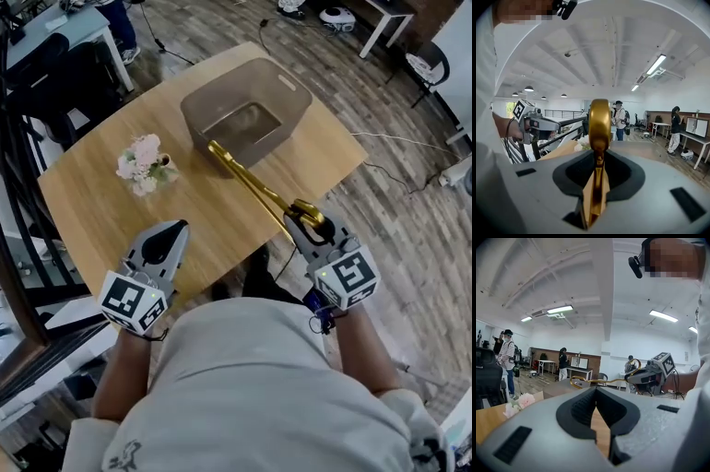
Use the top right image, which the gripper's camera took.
Question: Tell me the distance from the viewpoint to the spot at pixel [567, 90]. Roughly is fine.
Answer: about 606 centimetres

Question: Tell me the distance from the viewpoint to the spot at pixel [652, 72]. Roughly is fine.
Answer: about 179 centimetres

Question: Tell me the distance from the viewpoint to the spot at pixel [535, 112]. Roughly is fine.
Answer: about 24 centimetres

Question: Tell me the distance from the viewpoint to the spot at pixel [628, 138]. Roughly is fine.
Answer: about 289 centimetres

Question: Tell me the distance from the viewpoint to the spot at pixel [630, 89]. Roughly is fine.
Answer: about 492 centimetres

Question: Tell me the distance from the viewpoint to the spot at pixel [589, 88]. Roughly is fine.
Answer: about 570 centimetres

